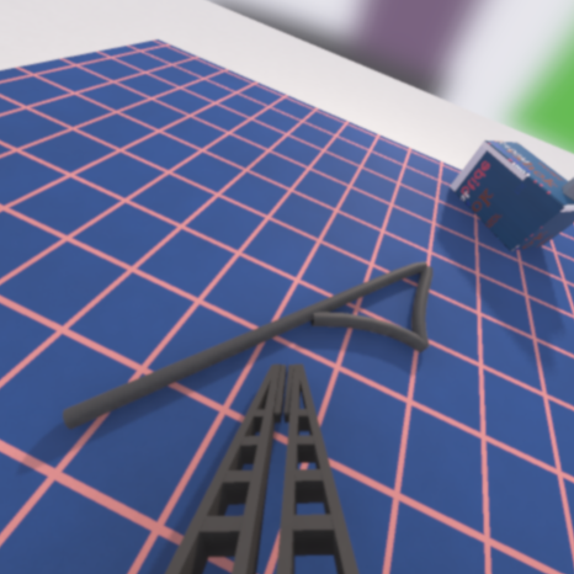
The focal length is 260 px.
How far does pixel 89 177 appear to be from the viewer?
0.515 feet

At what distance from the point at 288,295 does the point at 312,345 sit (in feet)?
0.093

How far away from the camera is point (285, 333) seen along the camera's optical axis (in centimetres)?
11.8

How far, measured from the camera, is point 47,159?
0.160 meters

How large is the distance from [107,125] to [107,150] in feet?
0.102

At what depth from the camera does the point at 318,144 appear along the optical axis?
8.84 inches

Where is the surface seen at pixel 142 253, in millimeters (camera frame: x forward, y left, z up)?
(133, 68, 16)

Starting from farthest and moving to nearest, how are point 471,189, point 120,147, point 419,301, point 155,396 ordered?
point 471,189 > point 120,147 > point 419,301 > point 155,396

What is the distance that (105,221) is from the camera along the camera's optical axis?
0.462ft

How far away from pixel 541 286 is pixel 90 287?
0.264m

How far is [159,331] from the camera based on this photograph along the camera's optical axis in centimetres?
11.1

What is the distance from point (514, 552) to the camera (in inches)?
3.22

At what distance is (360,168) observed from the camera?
21.4cm

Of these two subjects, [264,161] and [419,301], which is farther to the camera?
[264,161]

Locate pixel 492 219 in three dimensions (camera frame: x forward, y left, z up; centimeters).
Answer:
(19.1, -16.3, 5.2)

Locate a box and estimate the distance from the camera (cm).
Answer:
(516, 195), 17.3 cm

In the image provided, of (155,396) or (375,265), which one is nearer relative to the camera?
(155,396)

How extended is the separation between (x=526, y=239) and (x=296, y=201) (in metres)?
0.167
